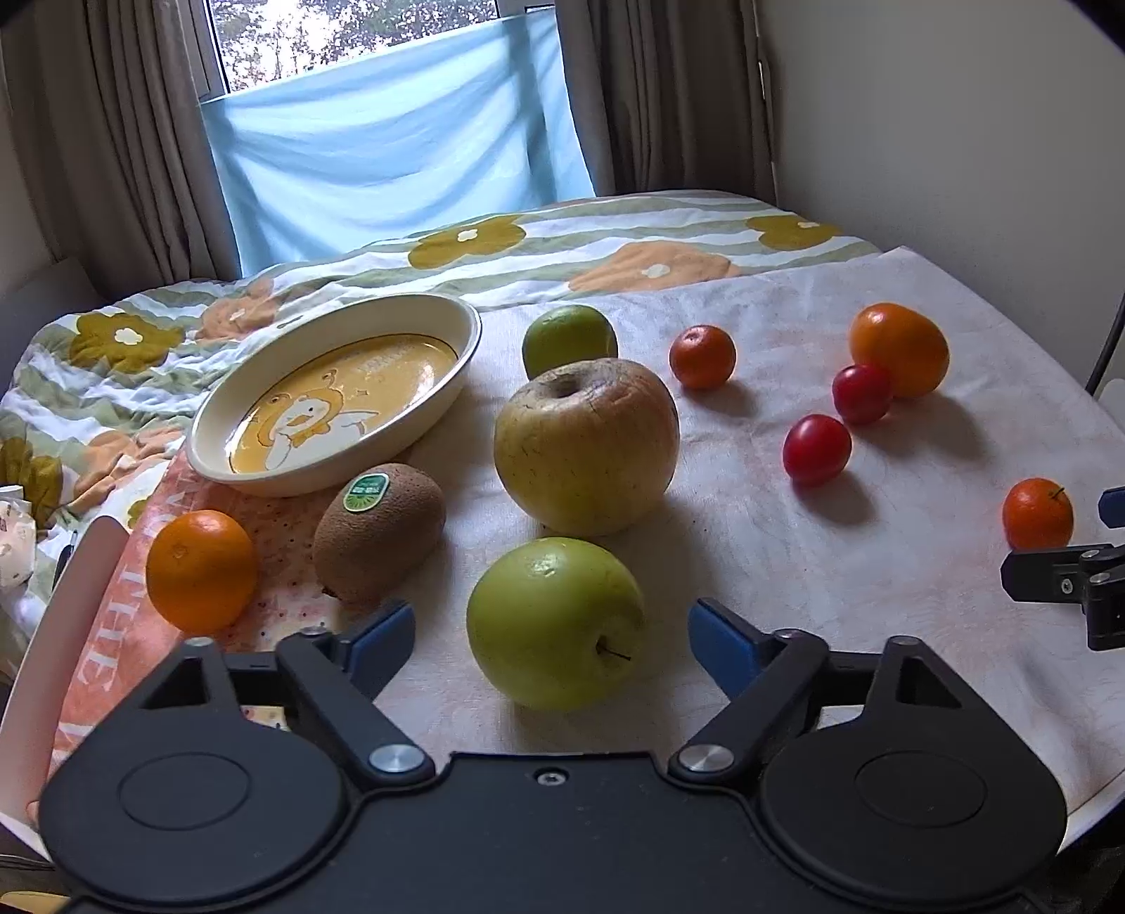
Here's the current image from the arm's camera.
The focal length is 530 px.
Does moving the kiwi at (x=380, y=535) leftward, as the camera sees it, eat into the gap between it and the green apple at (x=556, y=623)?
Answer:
No
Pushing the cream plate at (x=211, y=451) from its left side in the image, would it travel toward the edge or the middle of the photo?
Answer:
The middle
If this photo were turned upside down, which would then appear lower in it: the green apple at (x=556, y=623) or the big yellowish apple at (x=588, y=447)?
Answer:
The big yellowish apple
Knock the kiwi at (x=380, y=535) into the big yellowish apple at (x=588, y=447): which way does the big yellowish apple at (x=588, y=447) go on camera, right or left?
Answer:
Right
